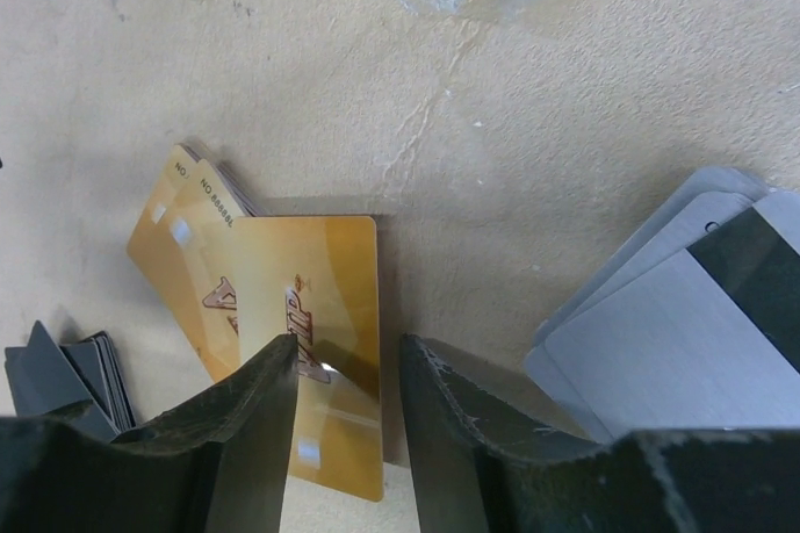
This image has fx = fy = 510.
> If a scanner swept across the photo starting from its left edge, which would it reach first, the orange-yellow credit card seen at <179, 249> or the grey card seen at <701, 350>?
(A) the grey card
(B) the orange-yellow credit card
B
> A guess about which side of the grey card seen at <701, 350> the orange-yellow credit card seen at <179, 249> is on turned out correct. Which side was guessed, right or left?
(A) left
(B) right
A
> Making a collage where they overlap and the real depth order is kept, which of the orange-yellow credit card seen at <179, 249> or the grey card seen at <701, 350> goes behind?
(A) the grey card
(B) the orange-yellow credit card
B
